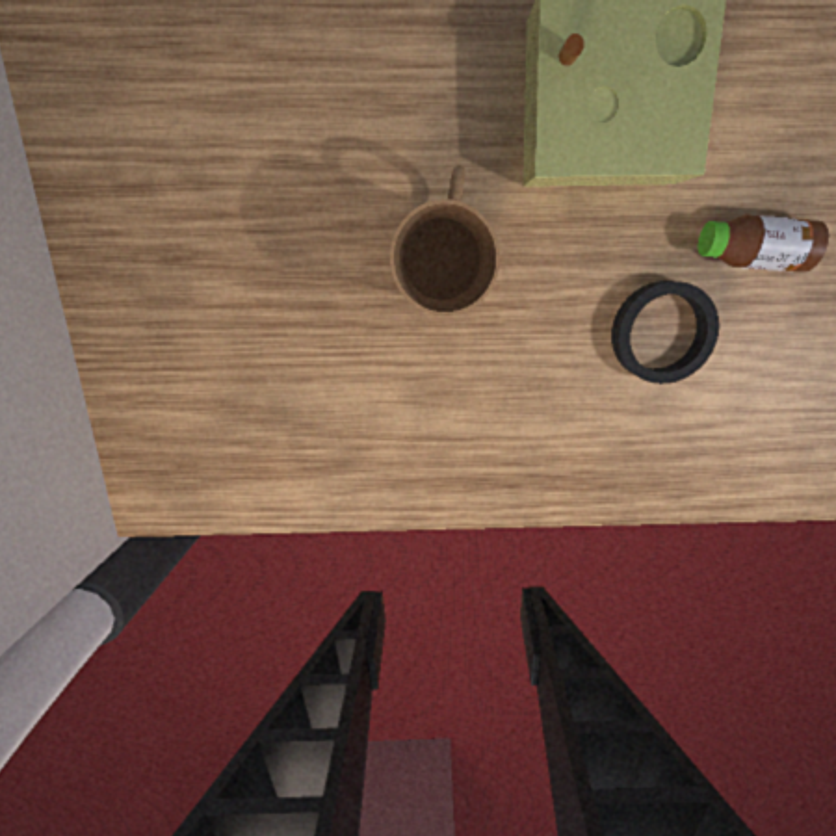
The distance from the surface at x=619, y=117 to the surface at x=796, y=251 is 20.3 centimetres.
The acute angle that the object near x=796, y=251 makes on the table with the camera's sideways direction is 3°.
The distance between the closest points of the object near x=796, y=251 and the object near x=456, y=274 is 20.3 centimetres.
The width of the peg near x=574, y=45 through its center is 1.4 centimetres.
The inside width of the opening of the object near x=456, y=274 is 7.8 centimetres.
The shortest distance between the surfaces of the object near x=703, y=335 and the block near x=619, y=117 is 8.6 centimetres.
